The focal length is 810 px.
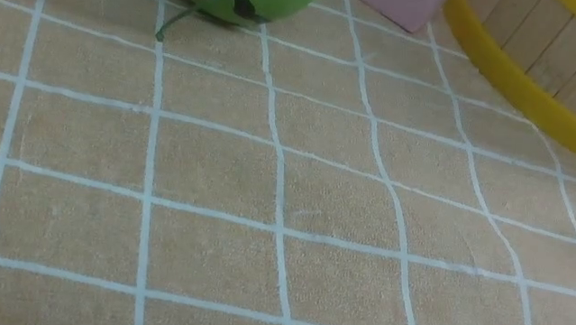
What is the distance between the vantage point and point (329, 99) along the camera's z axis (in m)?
0.350

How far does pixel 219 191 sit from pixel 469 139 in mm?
142

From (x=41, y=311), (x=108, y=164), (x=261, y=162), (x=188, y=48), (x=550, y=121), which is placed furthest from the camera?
(x=550, y=121)

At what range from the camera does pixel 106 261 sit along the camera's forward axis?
0.240 metres

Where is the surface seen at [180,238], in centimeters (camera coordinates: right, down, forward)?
(-3.4, 2.5, 25.9)

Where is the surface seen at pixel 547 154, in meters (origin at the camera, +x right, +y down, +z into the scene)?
(0.120, -0.003, 0.394)

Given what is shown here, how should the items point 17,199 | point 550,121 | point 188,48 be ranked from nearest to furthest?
point 17,199
point 188,48
point 550,121

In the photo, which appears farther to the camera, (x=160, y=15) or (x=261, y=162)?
(x=160, y=15)

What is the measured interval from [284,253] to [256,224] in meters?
0.014

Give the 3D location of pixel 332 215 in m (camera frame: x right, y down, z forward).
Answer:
(0.016, 0.019, 0.299)

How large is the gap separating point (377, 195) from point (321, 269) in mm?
52

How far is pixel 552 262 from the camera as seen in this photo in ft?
1.109

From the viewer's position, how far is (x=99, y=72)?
295mm

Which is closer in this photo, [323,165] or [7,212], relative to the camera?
[7,212]

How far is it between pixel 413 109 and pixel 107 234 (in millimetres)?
176

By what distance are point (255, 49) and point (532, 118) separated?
0.485 ft

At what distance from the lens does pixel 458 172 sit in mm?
355

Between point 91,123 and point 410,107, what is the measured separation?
158 millimetres

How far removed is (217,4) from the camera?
0.334 meters

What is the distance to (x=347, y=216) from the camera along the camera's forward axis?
0.302 meters

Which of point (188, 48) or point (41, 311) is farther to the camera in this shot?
point (188, 48)

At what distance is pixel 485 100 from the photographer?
0.409 meters

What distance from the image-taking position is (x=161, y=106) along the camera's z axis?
0.976 feet
